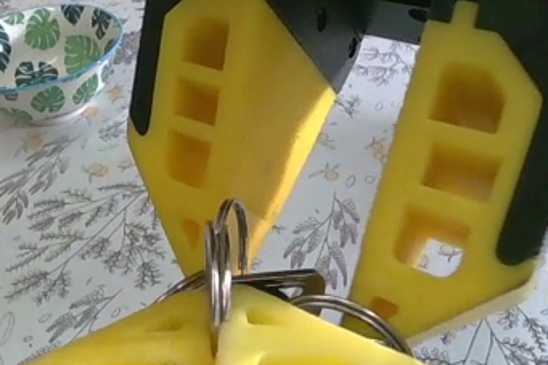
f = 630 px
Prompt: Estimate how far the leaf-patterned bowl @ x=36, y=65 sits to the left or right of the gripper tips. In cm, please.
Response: From here, 13.8 cm to the left.

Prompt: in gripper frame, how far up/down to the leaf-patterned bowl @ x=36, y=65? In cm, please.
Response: Shift 12.8 cm down.

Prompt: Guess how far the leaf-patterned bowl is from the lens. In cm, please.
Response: 49.9 cm, roughly.

